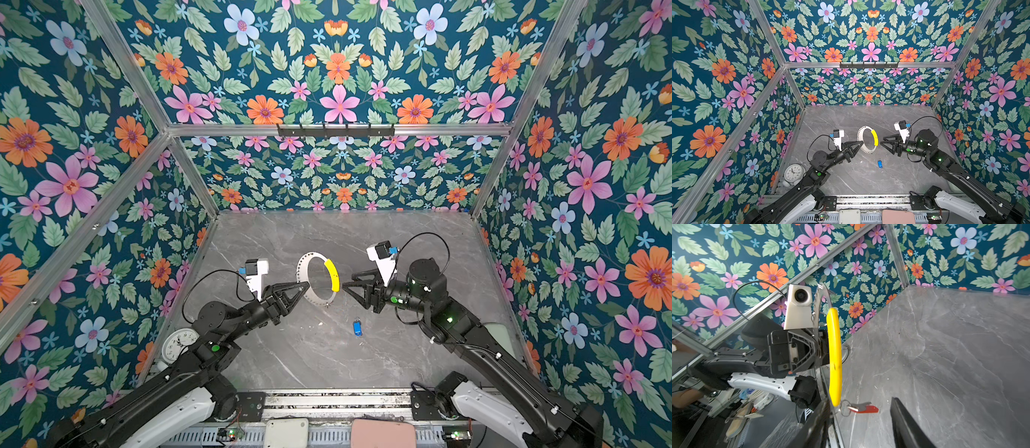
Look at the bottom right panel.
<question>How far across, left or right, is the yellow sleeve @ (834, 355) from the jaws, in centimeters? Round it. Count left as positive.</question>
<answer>2</answer>
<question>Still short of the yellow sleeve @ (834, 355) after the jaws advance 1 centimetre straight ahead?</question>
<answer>yes</answer>
